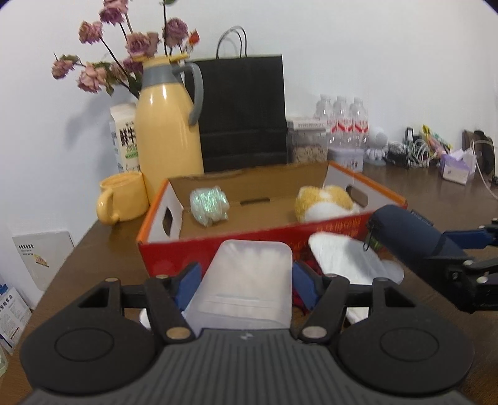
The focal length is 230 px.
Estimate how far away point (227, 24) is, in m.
0.538
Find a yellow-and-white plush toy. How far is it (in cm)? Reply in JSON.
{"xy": [324, 204], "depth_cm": 31.4}
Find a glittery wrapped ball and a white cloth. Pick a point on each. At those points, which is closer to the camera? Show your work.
Glittery wrapped ball: pixel (209, 204), depth: about 35.8 cm
White cloth: pixel (342, 259), depth: about 21.0 cm
Comparison: 21.0 < 35.8
Closer to the camera: white cloth
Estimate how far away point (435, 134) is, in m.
0.737
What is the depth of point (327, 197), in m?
0.326
